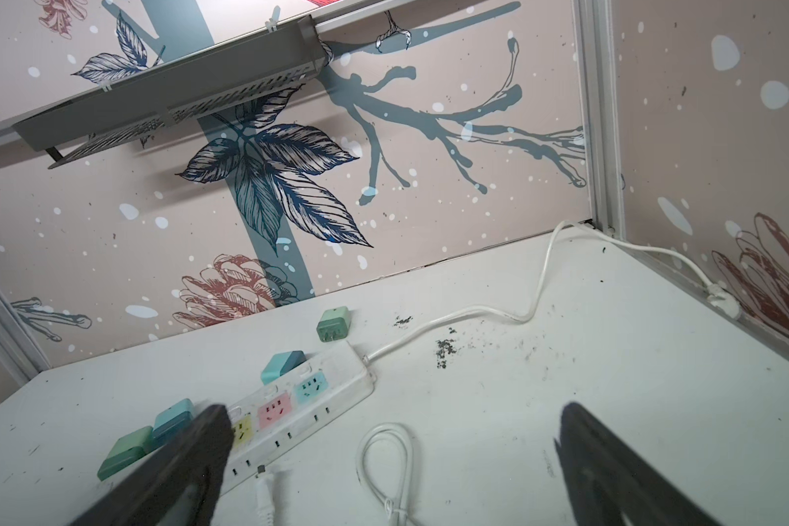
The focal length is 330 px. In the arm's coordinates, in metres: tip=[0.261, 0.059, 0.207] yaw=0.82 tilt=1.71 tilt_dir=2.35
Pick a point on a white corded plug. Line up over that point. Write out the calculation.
White corded plug: pixel (266, 479)
Where the gripper would land: below the image
Error right in the image: about -0.182 m
Error up in the image: about 0.158 m
Image right, in the arm's axes = (cos(yaw), sin(yaw)) = (cos(0.82), sin(0.82)) = (0.682, 0.731)
Image up, in the arm's axes = (-sin(yaw), cos(yaw)) = (-0.731, 0.682)
Move = error right * image right + error up * image up = -0.182 * (0.682, 0.731) + 0.158 * (-0.731, 0.682) = (-0.240, -0.025) m
Goal = tip + move = (0.261, 0.059) + (-0.240, -0.025) = (0.021, 0.034) m
Distance to move = sqrt((-0.240)^2 + (-0.025)^2) = 0.241 m
Lined up before the move (within 0.02 m)? 0.241 >= 0.02, so no
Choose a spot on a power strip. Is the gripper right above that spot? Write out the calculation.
Power strip: pixel (302, 401)
Where the gripper would land: below the image
Error right in the image: about -0.146 m
Error up in the image: about 0.209 m
Image right, in the arm's axes = (cos(yaw), sin(yaw)) = (cos(0.82), sin(0.82)) = (0.682, 0.731)
Image up, in the arm's axes = (-sin(yaw), cos(yaw)) = (-0.731, 0.682)
Move = error right * image right + error up * image up = -0.146 * (0.682, 0.731) + 0.209 * (-0.731, 0.682) = (-0.252, 0.036) m
Goal = tip + move = (0.261, 0.059) + (-0.252, 0.036) = (0.009, 0.095) m
Distance to move = sqrt((-0.252)^2 + 0.036^2) = 0.255 m
Lined up (within 0.02 m)? 0.255 >= 0.02, so no
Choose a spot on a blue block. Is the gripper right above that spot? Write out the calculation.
Blue block: pixel (285, 360)
Where the gripper would land: below the image
Error right in the image: about -0.191 m
Error up in the image: about 0.287 m
Image right, in the arm's axes = (cos(yaw), sin(yaw)) = (cos(0.82), sin(0.82)) = (0.682, 0.731)
Image up, in the arm's axes = (-sin(yaw), cos(yaw)) = (-0.731, 0.682)
Move = error right * image right + error up * image up = -0.191 * (0.682, 0.731) + 0.287 * (-0.731, 0.682) = (-0.340, 0.056) m
Goal = tip + move = (0.261, 0.059) + (-0.340, 0.056) = (-0.079, 0.115) m
Distance to move = sqrt((-0.340)^2 + 0.056^2) = 0.345 m
Lined up (within 0.02 m)? 0.345 >= 0.02, so no
